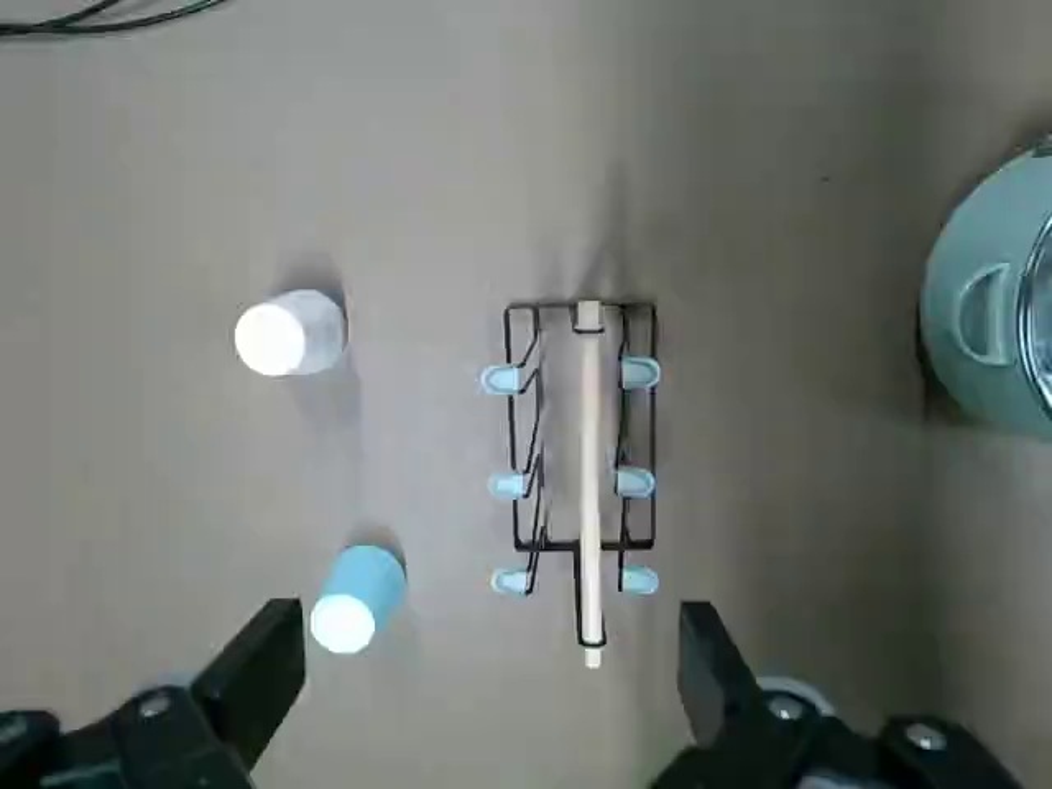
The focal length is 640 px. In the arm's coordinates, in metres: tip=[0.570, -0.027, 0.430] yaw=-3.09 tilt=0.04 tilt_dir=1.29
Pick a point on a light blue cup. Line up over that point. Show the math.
Light blue cup: at (364, 592)
Where the gripper would land: (533, 383)
Gap right in the picture ≈ -0.144 m
Gap up in the picture ≈ -0.169 m
Picture right, in the arm's axes = (cos(yaw), sin(yaw)) = (cos(-3.09), sin(-3.09)) = (-0.999, -0.052)
Picture up, in the arm's axes = (-sin(yaw), cos(yaw)) = (0.052, -0.999)
Move = gap right × picture right + gap up × picture up = -0.144 × (-0.999, -0.052) + (-0.169) × (0.052, -0.999) = (0.135, 0.176) m
Target = tip + move = (0.570, -0.027) + (0.135, 0.176) = (0.705, 0.149) m
Length of the move = √(0.135² + 0.176²) = 0.222 m
Lined up before the move (within 0.02 m)? 0.222 ≥ 0.02, so no
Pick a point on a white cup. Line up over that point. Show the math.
White cup: at (290, 336)
Where the gripper would land: (533, 383)
Gap right in the picture ≈ -0.188 m
Gap up in the picture ≈ 0.050 m
Picture right, in the arm's axes = (cos(yaw), sin(yaw)) = (cos(-3.09), sin(-3.09)) = (-0.999, -0.052)
Picture up, in the arm's axes = (-sin(yaw), cos(yaw)) = (0.052, -0.999)
Move = gap right × picture right + gap up × picture up = -0.188 × (-0.999, -0.052) + 0.050 × (0.052, -0.999) = (0.190, -0.040) m
Target = tip + move = (0.570, -0.027) + (0.190, -0.040) = (0.760, -0.067) m
Length of the move = √(0.190² + (-0.040)²) = 0.194 m
Lined up before the move (within 0.02 m)? 0.194 ≥ 0.02, so no
